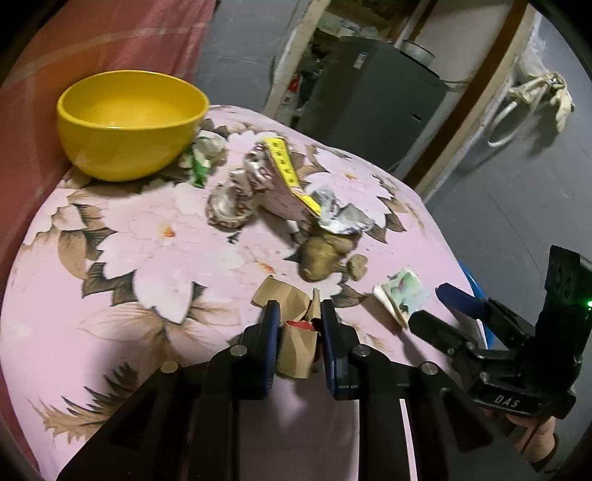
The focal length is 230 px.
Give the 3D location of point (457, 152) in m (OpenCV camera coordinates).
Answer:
(0.645, -0.386, 0.686)

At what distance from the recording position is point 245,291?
13.0cm

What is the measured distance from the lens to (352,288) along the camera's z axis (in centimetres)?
16.6

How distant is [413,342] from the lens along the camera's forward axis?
5.86 inches

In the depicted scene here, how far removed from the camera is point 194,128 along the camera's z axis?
14.2 centimetres

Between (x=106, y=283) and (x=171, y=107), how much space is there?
18.5 centimetres

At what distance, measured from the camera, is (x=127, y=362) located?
7.3 centimetres

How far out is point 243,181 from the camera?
13.4 centimetres

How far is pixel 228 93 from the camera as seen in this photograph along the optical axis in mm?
476

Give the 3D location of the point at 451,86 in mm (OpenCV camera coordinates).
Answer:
(829, -877, 766)

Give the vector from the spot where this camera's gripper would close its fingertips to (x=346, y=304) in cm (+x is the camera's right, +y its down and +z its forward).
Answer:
(3.5, 0.4, 2.3)

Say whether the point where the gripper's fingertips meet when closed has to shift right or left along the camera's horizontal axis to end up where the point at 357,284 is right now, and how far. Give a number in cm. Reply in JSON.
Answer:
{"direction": "right", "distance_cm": 4.7}

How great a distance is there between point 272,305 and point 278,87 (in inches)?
23.52

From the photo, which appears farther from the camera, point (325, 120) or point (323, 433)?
point (325, 120)

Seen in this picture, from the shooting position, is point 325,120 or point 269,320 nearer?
point 269,320

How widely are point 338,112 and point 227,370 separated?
111.9 cm

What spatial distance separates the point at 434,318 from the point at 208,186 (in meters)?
0.20

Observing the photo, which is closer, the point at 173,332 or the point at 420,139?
the point at 173,332

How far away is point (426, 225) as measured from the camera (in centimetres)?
25.3

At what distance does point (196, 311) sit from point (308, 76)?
158.6 centimetres

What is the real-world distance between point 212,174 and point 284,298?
12.8 centimetres

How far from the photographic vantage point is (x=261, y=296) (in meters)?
0.13

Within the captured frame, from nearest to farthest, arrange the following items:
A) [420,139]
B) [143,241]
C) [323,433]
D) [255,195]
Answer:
[323,433] → [143,241] → [255,195] → [420,139]

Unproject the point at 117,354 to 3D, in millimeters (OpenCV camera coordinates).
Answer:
(-84, 49, 72)

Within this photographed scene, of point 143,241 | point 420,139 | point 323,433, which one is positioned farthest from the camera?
point 420,139

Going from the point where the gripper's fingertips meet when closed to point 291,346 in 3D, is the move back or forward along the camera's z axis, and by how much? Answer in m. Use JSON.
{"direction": "back", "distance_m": 0.034}

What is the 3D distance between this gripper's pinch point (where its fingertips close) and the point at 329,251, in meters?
0.06
